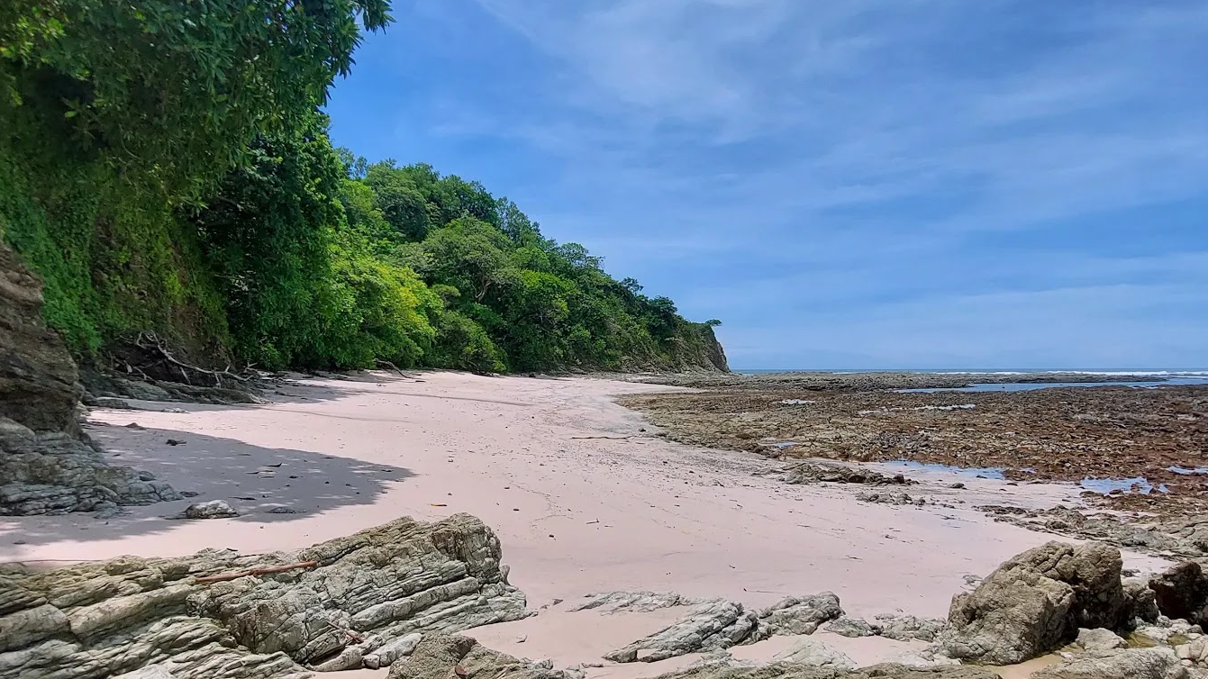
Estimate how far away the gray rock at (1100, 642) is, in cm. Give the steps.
Opposite edges: (1074, 641), (1125, 640)
True size: about 32.7 cm
Size in pixels = sqrt((1125 - 1074)^2 + (641 - 640)^2) = 51 px
Focal length: about 650 px
Distance from the camera = focal length * true size / size in pixels = 650 * 32.7 / 51 = 416.8 cm
